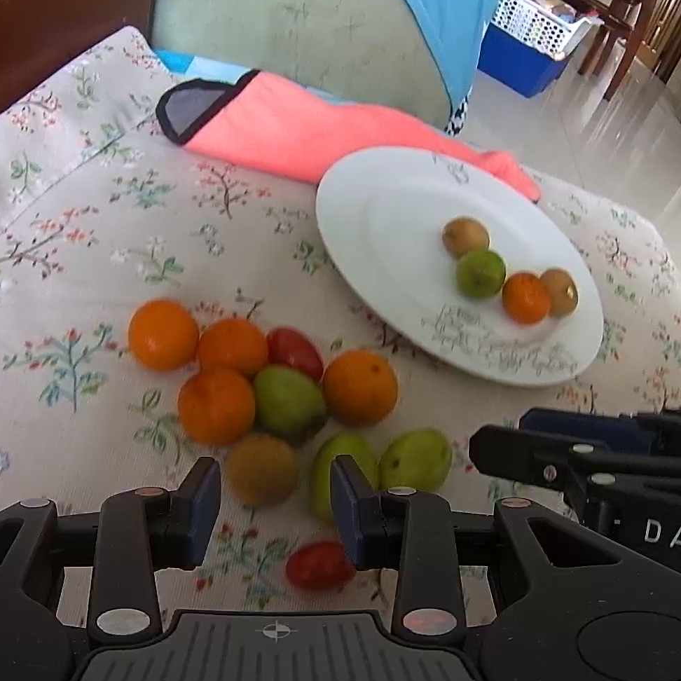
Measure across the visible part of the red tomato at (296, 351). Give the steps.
Real span ~ 2.7 cm
Edge pixels: (266, 339), (323, 363)
Span in the image = sqrt((323 - 266)**2 + (363 - 339)**2) = 62 px
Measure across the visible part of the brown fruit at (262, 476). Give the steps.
Real span ~ 2.9 cm
Edge pixels: (262, 432), (262, 508)
Span in the image = 508 - 432 = 76 px
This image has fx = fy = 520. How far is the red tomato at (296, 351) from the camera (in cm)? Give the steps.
Depth = focal length * real span / span in the image = 520 * 2.7 / 62 = 22.6 cm
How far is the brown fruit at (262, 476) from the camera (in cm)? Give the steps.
Depth = focal length * real span / span in the image = 520 * 2.9 / 76 = 19.8 cm
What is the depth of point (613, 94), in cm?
190.2
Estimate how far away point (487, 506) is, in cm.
21.7
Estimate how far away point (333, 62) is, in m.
0.45
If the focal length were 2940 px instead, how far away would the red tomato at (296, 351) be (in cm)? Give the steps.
Depth = focal length * real span / span in the image = 2940 * 2.7 / 62 = 128.0 cm
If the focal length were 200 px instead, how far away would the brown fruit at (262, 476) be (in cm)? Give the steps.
Depth = focal length * real span / span in the image = 200 * 2.9 / 76 = 7.6 cm
